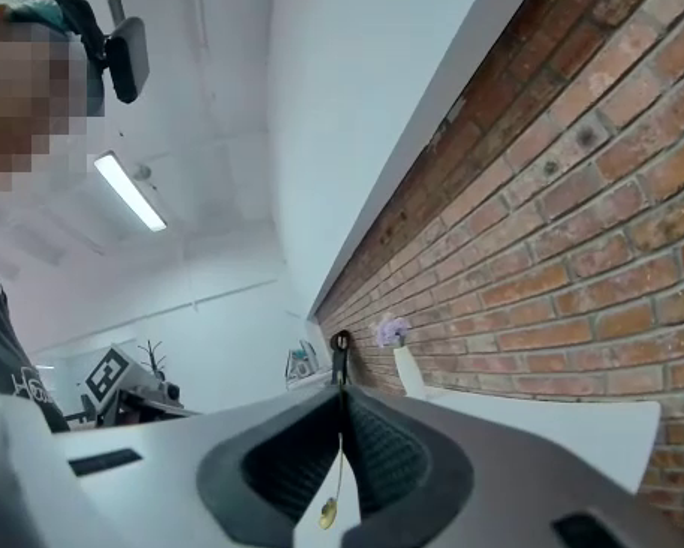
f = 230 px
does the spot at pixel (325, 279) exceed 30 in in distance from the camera Yes.
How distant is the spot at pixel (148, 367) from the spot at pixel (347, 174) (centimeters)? Roughly 372.9 cm.
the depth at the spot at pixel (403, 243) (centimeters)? Roughly 81.0 cm.
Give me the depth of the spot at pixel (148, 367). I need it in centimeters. Roughly 253.4 cm.
